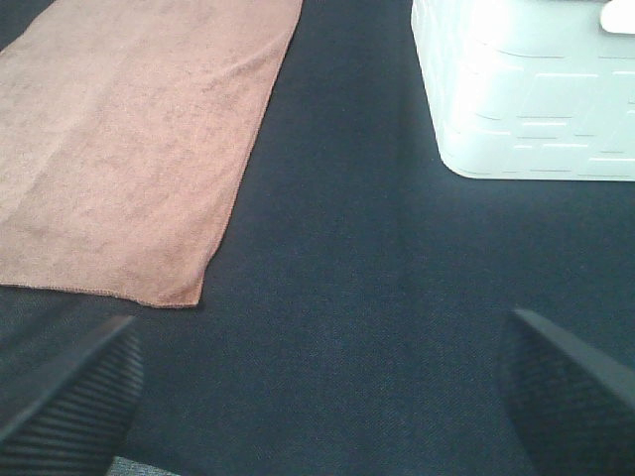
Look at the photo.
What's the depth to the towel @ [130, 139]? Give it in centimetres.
50.4cm
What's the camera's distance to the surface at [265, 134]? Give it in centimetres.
51.4cm
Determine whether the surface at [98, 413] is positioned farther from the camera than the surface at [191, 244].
No
